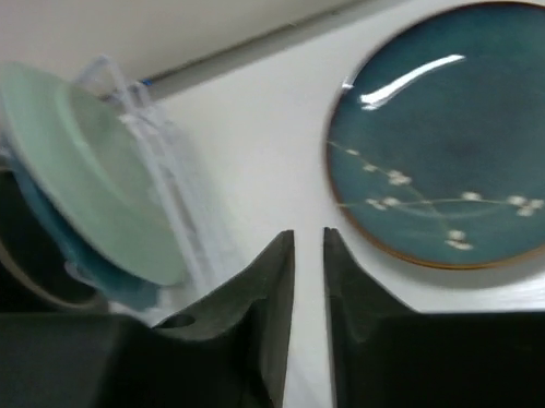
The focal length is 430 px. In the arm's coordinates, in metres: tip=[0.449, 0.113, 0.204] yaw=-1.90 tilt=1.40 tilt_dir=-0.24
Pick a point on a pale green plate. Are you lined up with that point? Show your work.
Pale green plate: pixel (82, 170)
Going straight down, the gripper lands at: (441, 326)
Gap right in the picture ≈ -0.176 m
Gap up in the picture ≈ 0.086 m
Picture right, in the arm's axes = (cos(yaw), sin(yaw)) = (cos(-1.90), sin(-1.90)) = (-0.323, -0.946)
Picture up, in the arm's axes = (-sin(yaw), cos(yaw)) = (0.946, -0.323)
Move = gap right × picture right + gap up × picture up = -0.176 × (-0.323, -0.946) + 0.086 × (0.946, -0.323) = (0.138, 0.139) m
Goal = tip + move = (0.449, 0.113) + (0.138, 0.139) = (0.587, 0.252) m
Length of the move = √(0.138² + 0.139²) = 0.196 m
Lined up (within 0.02 m)? 0.196 ≥ 0.02, so no
